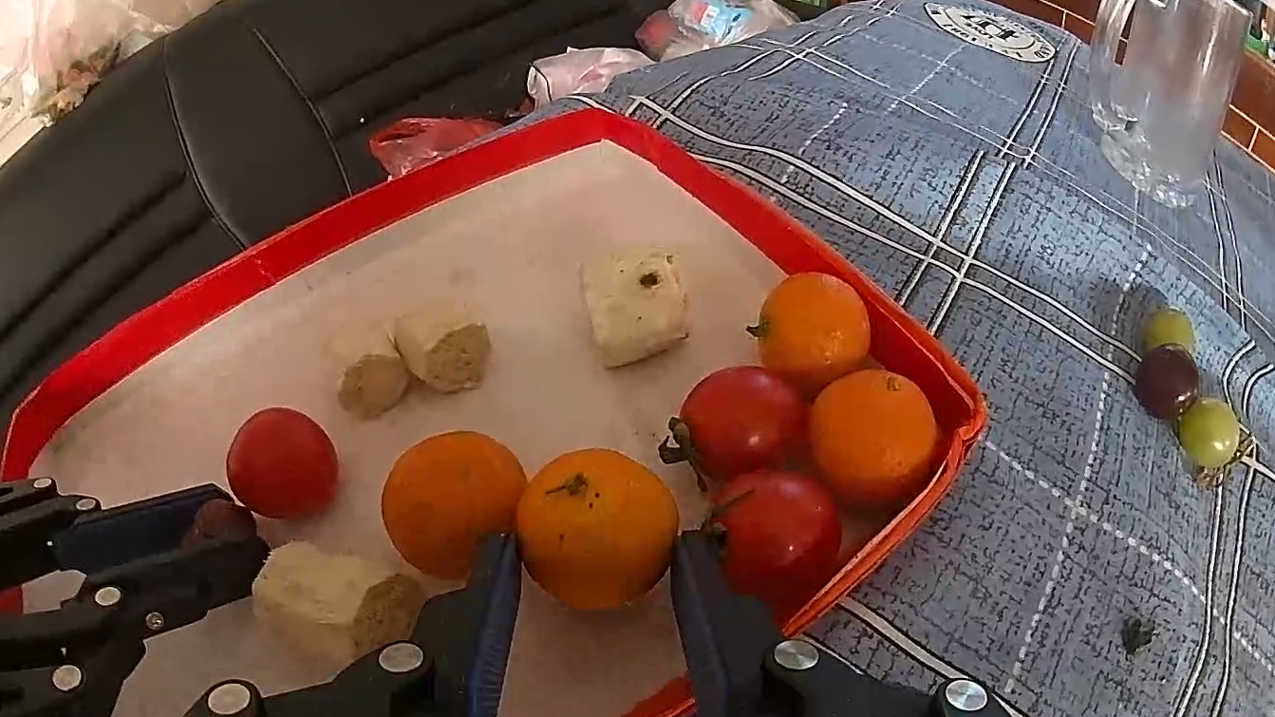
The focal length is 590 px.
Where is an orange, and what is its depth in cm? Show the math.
Location: (597, 524)
Edge pixels: (535, 475), (656, 582)
Span in the image = sqrt((656 - 535)**2 + (582 - 475)**2) = 162 px
Real span ~ 3.3 cm
Distance from the camera = focal length * real span / span in the image = 590 * 3.3 / 162 = 12.0 cm
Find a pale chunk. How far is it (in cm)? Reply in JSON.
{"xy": [333, 606], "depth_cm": 11.6}
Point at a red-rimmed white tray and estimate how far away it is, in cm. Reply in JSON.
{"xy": [496, 224], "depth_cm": 22.5}
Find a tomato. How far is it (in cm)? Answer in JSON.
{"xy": [280, 461], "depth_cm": 14.2}
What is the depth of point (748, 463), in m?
0.13
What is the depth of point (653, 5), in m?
0.95
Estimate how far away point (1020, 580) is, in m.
0.12
